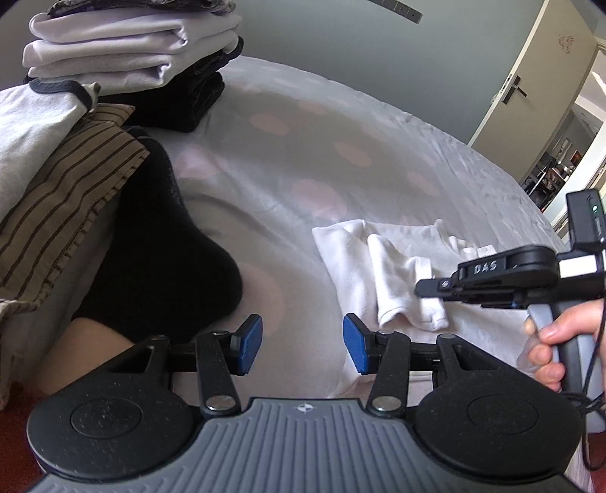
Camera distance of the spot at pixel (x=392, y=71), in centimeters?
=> 151.6
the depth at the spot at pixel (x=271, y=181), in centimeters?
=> 33.3
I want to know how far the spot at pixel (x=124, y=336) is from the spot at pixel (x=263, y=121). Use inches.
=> 16.3
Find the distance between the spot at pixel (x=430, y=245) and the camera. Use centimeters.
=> 34.7
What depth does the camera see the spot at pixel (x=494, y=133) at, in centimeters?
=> 164.1
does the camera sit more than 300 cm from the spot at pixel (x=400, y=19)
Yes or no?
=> No
